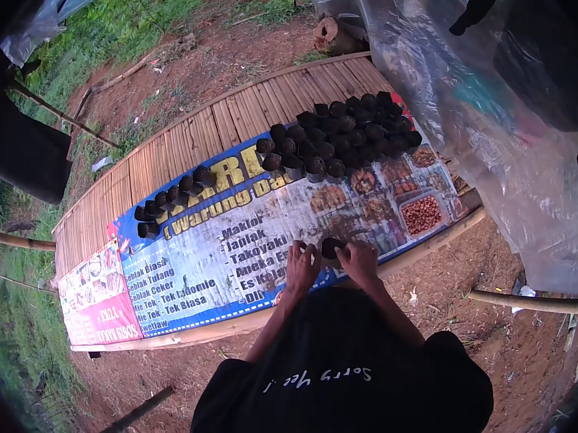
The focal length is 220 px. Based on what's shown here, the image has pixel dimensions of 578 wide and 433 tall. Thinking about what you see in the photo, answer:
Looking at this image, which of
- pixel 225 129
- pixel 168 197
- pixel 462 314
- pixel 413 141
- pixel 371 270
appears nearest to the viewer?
pixel 371 270

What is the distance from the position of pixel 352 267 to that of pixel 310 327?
0.650ft

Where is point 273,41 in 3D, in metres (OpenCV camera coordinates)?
(-0.222, -2.350, 2.274)

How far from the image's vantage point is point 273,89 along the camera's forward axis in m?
0.80

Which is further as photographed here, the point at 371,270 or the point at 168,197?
the point at 168,197

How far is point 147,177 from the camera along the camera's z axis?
0.83m

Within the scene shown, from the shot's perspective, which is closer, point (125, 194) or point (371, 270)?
point (371, 270)

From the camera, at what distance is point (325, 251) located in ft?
1.94

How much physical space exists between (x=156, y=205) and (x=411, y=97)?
3.823 ft

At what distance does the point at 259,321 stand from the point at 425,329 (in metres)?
1.33

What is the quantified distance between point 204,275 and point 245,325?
21.8 centimetres

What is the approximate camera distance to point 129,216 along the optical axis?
2.661 feet

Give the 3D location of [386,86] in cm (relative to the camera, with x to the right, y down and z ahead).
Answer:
(40.1, -54.1, 74.1)

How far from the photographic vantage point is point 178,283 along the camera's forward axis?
0.72m

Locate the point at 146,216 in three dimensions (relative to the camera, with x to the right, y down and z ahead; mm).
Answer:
(-544, -2, 724)

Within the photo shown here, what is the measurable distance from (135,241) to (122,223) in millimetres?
144

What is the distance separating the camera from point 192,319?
0.69 meters

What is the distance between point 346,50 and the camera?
2.879ft

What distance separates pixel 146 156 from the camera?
85.4 cm

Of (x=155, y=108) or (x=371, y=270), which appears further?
(x=155, y=108)

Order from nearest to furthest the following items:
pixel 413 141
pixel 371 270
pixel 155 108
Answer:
pixel 371 270 < pixel 413 141 < pixel 155 108

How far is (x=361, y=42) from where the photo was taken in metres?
0.89

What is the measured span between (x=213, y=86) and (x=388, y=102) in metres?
2.16
